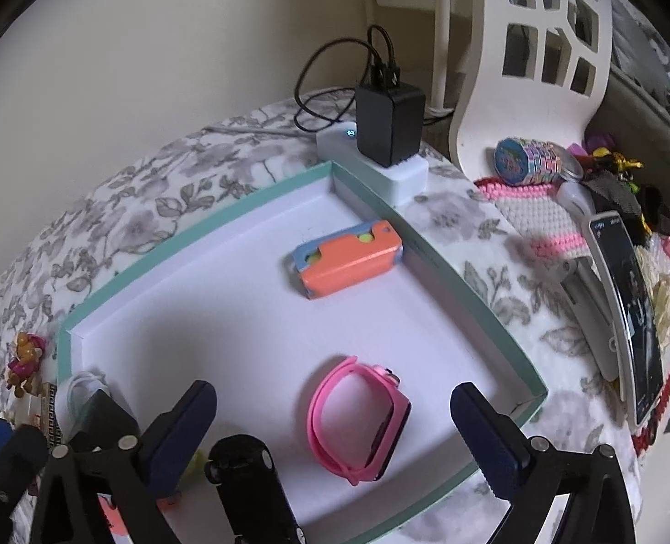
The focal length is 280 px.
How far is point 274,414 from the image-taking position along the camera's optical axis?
145 mm

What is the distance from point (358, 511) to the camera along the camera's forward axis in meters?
0.11

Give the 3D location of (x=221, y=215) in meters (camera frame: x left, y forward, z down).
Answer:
(0.089, 0.208, -0.046)

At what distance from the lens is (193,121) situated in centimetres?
39.1

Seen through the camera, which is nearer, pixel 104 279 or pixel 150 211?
pixel 104 279

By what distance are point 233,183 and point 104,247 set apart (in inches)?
6.92

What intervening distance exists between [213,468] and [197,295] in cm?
12.8

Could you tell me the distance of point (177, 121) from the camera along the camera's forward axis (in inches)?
14.88

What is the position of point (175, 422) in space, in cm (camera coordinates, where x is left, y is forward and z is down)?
(5.2, 7.0, 4.7)

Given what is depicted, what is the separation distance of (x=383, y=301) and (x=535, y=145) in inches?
10.23

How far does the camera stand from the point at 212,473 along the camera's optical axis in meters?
0.10

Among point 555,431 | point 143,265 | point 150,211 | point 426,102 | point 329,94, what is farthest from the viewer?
point 329,94

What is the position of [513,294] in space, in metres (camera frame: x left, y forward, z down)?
(-0.132, 0.178, 0.014)

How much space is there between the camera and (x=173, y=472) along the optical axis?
60mm

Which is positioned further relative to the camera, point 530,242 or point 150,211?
point 150,211

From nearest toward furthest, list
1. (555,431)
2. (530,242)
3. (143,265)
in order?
(555,431) < (143,265) < (530,242)

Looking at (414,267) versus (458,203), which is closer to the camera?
(414,267)

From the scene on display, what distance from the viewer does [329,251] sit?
0.18 m

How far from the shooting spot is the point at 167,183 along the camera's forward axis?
300mm

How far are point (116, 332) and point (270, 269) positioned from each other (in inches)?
5.84

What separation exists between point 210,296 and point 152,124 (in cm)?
38.5

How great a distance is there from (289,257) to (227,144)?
0.763 feet

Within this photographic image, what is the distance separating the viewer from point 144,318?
18.9 cm
